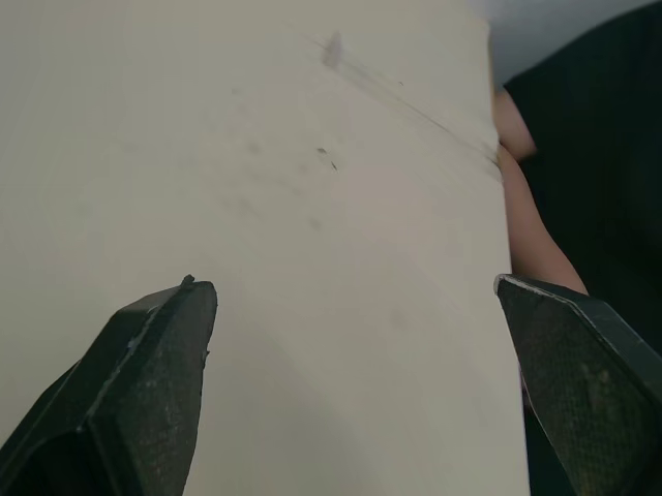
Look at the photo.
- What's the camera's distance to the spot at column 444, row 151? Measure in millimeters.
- 289 mm.
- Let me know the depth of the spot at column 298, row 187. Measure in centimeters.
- 19.6 cm.
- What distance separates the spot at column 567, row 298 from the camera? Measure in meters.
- 0.074 m.
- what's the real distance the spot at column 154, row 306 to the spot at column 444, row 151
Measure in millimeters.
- 254 mm.
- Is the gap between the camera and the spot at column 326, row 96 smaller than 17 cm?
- No.
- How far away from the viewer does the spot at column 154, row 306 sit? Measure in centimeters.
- 7.5 cm.
